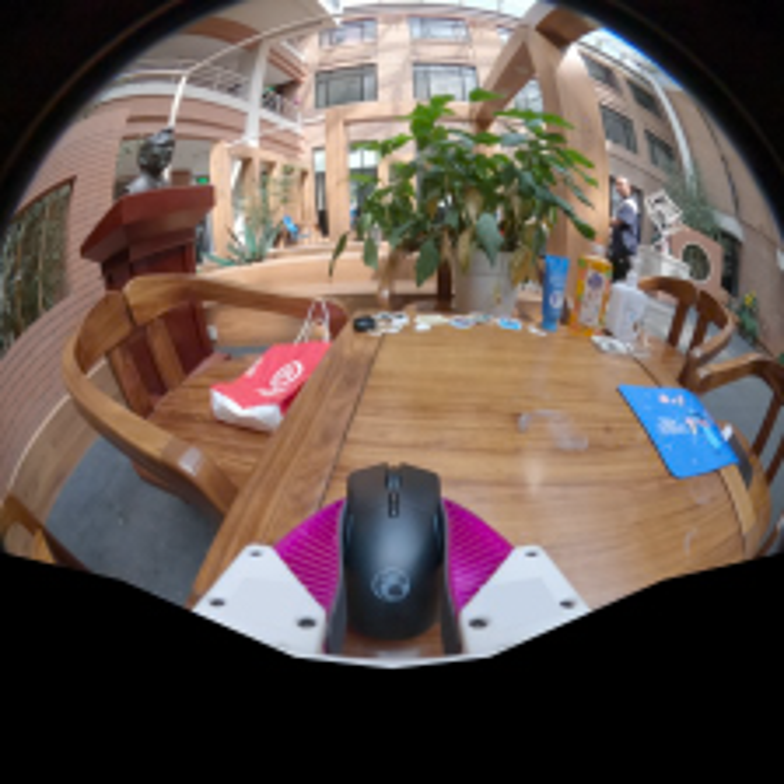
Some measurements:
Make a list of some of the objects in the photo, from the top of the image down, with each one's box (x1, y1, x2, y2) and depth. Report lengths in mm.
- green potted plant: [354, 94, 598, 312]; 814 mm
- green potted plant: [206, 164, 301, 266]; 4801 mm
- yellow bottle: [570, 245, 612, 336]; 500 mm
- blue tube: [542, 256, 570, 332]; 513 mm
- white bottle: [606, 270, 648, 343]; 505 mm
- wooden chair: [63, 273, 312, 518]; 699 mm
- red and white bag: [210, 301, 329, 430]; 575 mm

